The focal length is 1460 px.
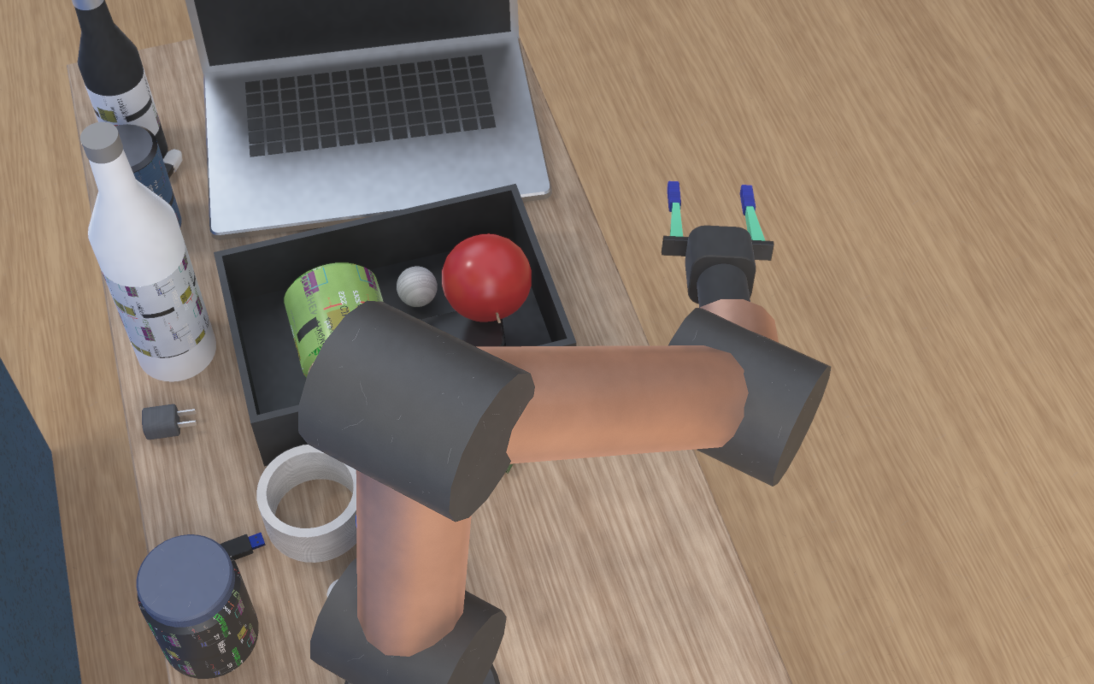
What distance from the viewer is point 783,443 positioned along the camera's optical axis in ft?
3.432

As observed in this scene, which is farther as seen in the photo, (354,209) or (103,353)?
(103,353)

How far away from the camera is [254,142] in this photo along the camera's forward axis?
155.9cm

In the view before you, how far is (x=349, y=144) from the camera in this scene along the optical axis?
1.557 metres

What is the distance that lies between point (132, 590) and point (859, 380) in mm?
1146

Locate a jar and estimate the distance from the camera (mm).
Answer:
(197, 606), 1140 mm

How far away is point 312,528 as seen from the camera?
1.255 metres

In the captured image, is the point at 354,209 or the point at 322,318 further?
the point at 354,209

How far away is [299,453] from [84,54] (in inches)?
18.27

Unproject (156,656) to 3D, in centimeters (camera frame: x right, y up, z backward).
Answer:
(-54.5, -43.9, -204.4)

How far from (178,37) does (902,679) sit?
5.698ft

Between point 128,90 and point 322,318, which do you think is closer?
point 322,318

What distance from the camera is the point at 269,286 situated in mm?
1449

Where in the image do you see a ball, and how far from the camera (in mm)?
[416,286], 1416 mm

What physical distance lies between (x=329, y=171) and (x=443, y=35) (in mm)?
221

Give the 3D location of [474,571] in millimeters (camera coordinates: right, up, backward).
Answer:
(-63, -202, -1285)

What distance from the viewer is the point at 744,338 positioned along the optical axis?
3.546 ft

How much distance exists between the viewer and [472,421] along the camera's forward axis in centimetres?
83.6

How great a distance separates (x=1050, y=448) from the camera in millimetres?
2237
